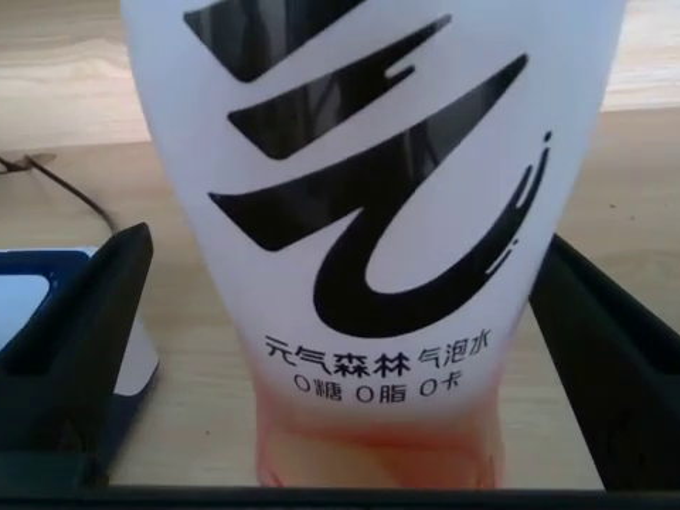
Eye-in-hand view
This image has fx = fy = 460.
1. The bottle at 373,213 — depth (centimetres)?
5.5 cm
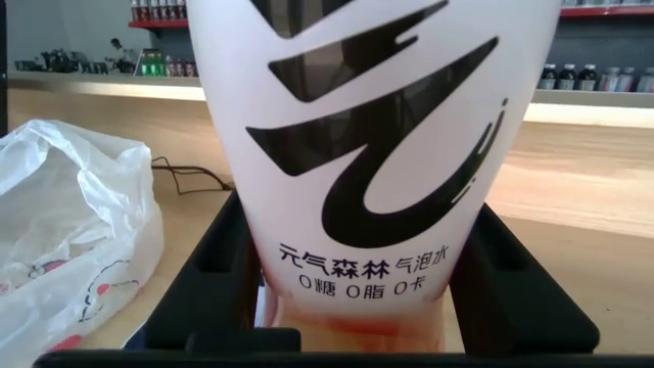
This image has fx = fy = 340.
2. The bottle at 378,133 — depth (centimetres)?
5.6 cm
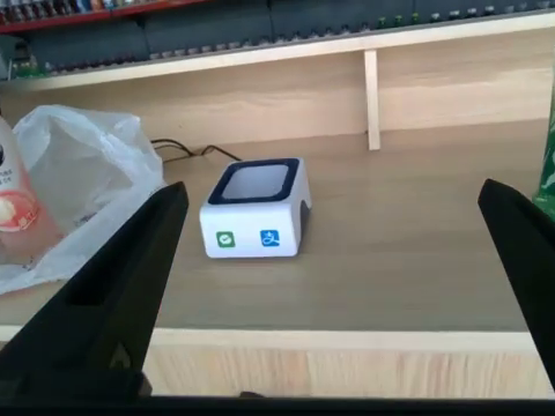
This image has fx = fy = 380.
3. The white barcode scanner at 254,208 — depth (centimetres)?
36.1 cm
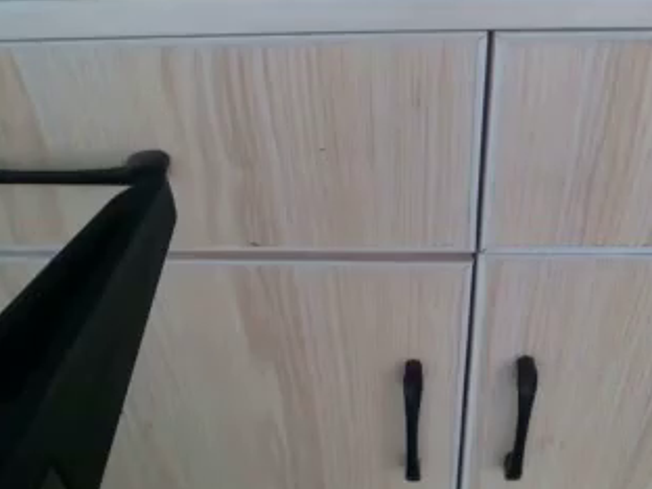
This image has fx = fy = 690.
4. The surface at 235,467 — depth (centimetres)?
59.8 cm
